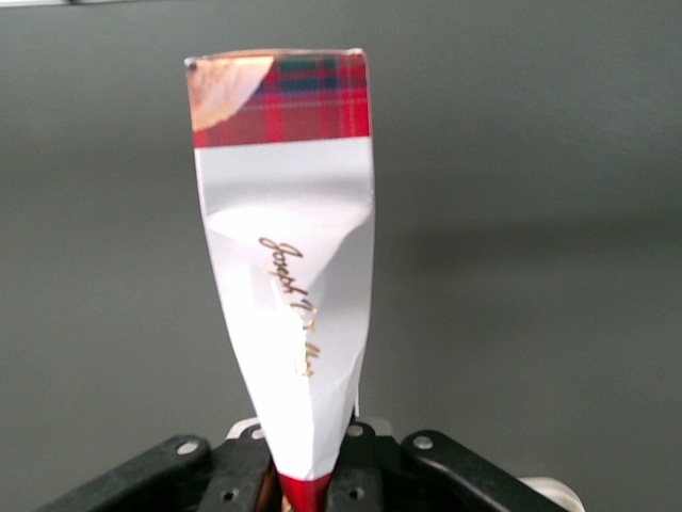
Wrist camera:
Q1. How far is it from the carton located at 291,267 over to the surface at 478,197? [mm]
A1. about 244 mm

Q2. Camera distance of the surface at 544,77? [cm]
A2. about 29.5 cm

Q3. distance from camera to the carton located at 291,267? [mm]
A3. about 97 mm

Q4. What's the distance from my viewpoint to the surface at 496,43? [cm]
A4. about 29.1 cm

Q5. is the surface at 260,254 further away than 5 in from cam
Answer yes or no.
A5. no

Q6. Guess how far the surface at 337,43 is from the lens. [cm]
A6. about 29.2 cm

